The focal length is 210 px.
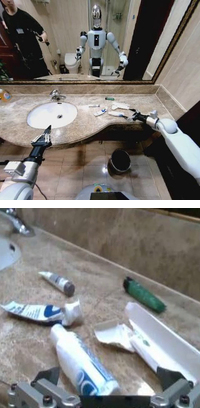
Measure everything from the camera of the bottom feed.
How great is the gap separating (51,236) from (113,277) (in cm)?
34.0

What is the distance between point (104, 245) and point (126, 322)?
0.284 metres

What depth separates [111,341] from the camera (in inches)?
13.21

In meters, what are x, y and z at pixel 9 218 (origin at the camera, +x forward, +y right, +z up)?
(0.728, -0.329, 0.243)

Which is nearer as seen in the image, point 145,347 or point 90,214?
point 145,347

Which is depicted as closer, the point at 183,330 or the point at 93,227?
the point at 183,330

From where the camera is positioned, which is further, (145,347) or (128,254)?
(128,254)

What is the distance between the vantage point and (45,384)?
148 mm

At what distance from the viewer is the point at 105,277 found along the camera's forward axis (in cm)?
52.3

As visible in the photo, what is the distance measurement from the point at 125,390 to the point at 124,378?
0.017 m

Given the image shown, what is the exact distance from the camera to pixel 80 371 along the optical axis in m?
0.253

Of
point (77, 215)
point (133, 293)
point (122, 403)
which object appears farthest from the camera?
point (77, 215)

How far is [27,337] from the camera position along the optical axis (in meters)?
0.344

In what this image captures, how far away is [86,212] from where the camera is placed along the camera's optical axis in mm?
617

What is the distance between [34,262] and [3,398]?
353 millimetres

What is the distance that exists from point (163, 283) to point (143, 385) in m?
0.268

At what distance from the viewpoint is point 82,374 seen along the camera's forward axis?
249mm

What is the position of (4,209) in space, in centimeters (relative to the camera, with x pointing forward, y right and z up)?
(71.4, -33.8, 26.2)

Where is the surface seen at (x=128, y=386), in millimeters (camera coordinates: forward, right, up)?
(283, 40, -81)

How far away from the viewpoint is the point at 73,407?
4.81 inches

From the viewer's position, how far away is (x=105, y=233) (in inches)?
23.14

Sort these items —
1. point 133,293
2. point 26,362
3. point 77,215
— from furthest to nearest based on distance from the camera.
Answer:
point 77,215
point 133,293
point 26,362

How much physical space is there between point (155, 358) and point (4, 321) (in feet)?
0.889
